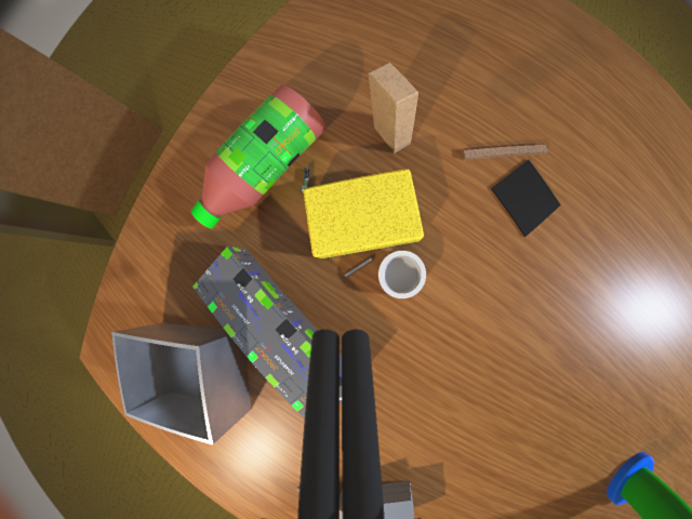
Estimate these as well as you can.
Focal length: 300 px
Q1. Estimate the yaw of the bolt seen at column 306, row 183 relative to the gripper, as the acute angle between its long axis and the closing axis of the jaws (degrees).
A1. 88

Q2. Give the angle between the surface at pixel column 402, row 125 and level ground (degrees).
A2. 90

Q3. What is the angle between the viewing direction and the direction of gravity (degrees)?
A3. 8

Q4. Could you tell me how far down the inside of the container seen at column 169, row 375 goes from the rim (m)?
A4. 0.08

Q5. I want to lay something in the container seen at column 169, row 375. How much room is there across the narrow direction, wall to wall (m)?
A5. 0.09

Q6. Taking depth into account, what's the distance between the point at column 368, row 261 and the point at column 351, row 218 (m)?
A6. 0.05

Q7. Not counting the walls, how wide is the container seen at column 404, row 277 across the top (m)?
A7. 0.03

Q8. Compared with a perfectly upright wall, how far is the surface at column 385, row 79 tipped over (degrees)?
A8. 89

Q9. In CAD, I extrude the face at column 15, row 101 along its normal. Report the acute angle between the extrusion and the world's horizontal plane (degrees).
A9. 0

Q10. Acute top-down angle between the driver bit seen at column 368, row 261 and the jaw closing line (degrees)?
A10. 33

